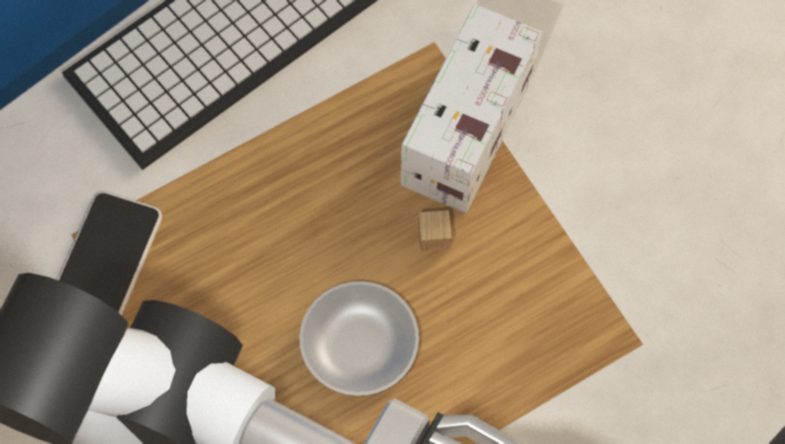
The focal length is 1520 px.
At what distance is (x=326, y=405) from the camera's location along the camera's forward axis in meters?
1.363

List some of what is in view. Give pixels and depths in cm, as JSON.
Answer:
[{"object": "phone", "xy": [111, 248], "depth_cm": 141.0}, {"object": "bowl", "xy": [359, 338], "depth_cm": 138.3}]

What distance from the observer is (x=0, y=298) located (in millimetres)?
1400

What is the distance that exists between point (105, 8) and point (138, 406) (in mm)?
680

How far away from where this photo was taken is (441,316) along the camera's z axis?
54.92 inches

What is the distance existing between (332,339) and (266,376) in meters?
0.069

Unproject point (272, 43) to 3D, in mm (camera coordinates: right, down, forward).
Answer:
(-117, -174, 1481)

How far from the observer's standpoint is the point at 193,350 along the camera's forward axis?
103.5 centimetres

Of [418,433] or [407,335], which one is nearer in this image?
[418,433]

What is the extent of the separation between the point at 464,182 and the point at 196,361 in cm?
41.1

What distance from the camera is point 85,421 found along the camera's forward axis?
3.283 ft

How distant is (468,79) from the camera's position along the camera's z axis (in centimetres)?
138.2

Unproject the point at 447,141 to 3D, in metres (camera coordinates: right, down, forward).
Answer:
(0.049, -0.072, 1.358)

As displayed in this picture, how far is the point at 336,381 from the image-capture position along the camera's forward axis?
4.457 feet

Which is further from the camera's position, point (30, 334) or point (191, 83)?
point (191, 83)

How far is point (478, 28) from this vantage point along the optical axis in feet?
4.599

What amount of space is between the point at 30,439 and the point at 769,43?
80.3 cm

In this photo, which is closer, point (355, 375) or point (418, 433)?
point (418, 433)
